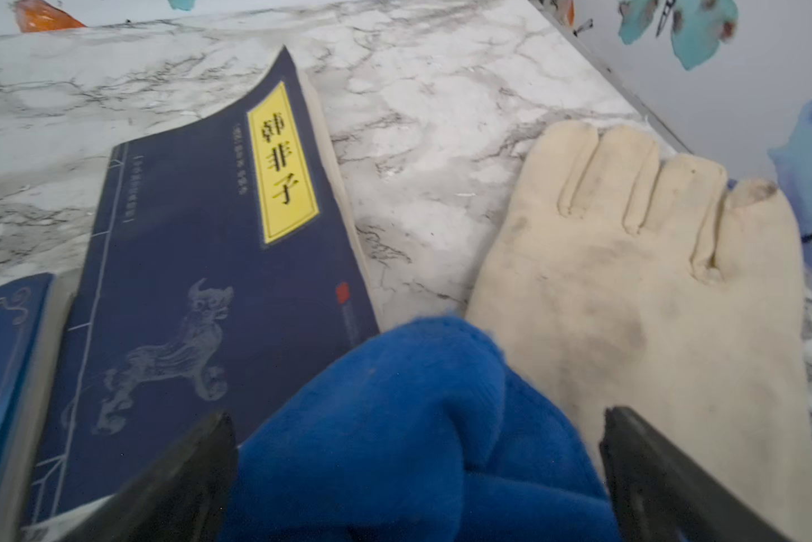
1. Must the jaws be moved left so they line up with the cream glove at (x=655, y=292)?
no
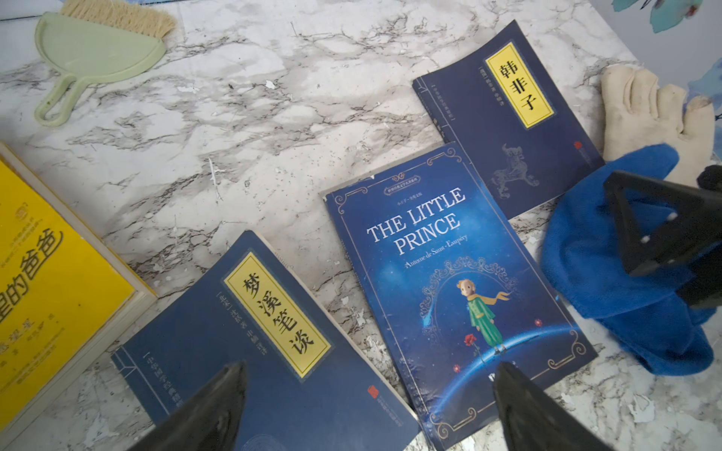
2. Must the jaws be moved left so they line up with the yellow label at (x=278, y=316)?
yes
